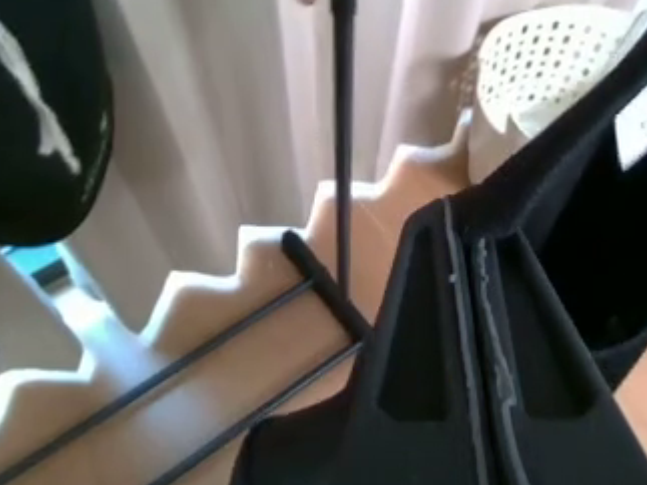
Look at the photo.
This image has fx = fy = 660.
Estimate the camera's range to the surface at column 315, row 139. ~1.28 metres
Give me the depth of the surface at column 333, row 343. ~1.27 metres
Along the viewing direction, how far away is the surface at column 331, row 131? ~1.28 metres
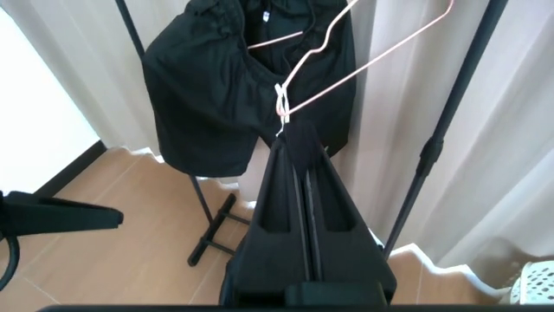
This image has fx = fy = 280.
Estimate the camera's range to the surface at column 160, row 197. ~1.54 metres
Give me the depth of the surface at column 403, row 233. ~1.13 metres
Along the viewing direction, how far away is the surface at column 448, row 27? ~0.58 metres
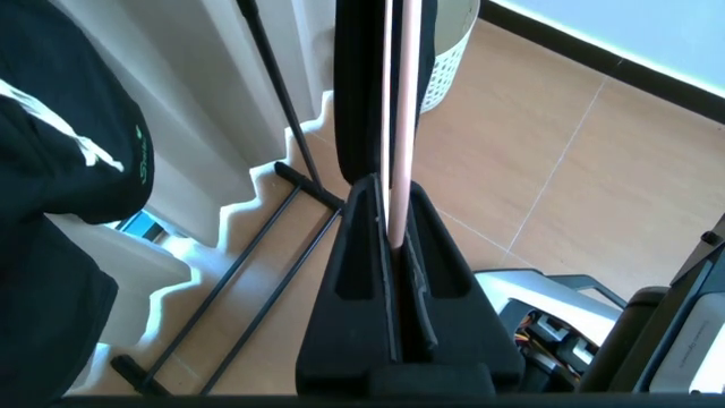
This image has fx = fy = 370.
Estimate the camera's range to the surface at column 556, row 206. ~1.17 metres
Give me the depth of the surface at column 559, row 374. ~0.83 metres
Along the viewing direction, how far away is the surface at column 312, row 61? ~1.15 metres
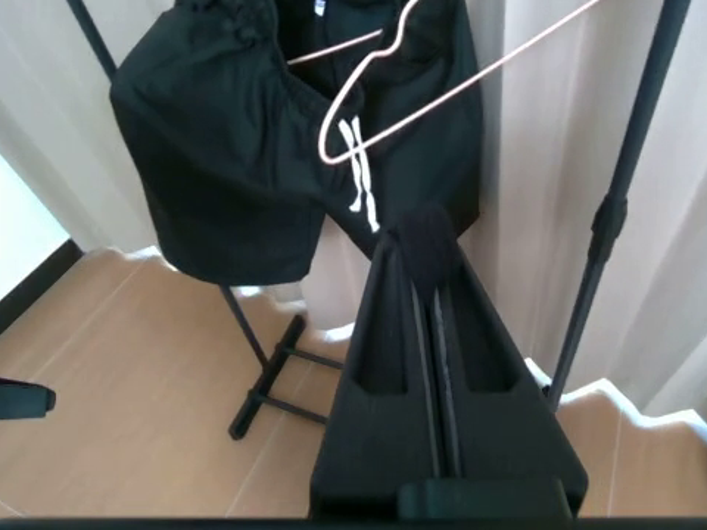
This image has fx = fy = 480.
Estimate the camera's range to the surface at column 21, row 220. ~1.68 metres
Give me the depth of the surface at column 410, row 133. ~0.69 metres
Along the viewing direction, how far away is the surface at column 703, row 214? ~0.75 metres
